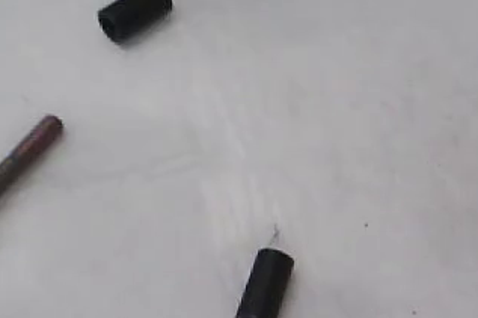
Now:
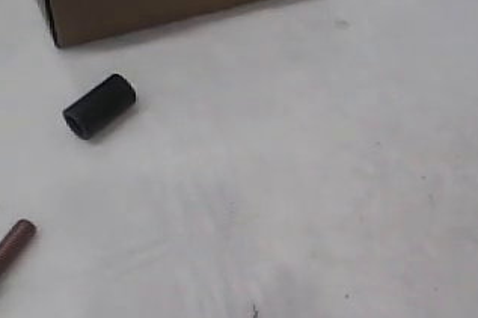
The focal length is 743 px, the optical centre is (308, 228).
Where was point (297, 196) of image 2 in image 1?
[325, 122]
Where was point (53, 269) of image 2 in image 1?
[79, 168]
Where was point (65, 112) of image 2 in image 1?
[100, 12]
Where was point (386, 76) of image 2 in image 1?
[421, 12]
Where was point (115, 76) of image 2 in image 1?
out of view
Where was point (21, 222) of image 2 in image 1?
[49, 117]
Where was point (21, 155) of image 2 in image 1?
[52, 52]
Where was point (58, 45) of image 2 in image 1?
out of view
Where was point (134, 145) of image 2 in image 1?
[166, 54]
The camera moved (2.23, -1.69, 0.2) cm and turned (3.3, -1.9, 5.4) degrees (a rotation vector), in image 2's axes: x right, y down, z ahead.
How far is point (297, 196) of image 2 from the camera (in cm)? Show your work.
Same point in image 1: (325, 122)
Lens distortion: small
Without the rotation = (325, 122) rotated by (-3.3, 1.9, -5.4) degrees = (341, 163)
Parallax in x = 341 - 297 = 44 px
Pixels from centre = 341 - 308 = 33 px
Depth = (focal length * move right - pixels from centre * move ahead) / parallax = (743 * 2.23 - 33 * 0.2) / 44 = (1656.89 - 6.6) / 44 = 1650.29 / 44 = 37.5 cm
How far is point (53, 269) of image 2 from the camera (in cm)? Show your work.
Same point in image 1: (79, 168)
Lens distortion: small
Without the rotation = (79, 168) rotated by (-3.3, 1.9, -5.4) degrees = (104, 232)
Parallax in x = 104 - 53 = 51 px
Pixels from centre = 104 - 308 = -204 px
Depth = (focal length * move right - pixels from centre * move ahead) / parallax = (743 * 2.23 - (-204) * 0.2) / 51 = (1656.89 - (-40.8)) / 51 = 1697.69 / 51 = 33.3 cm
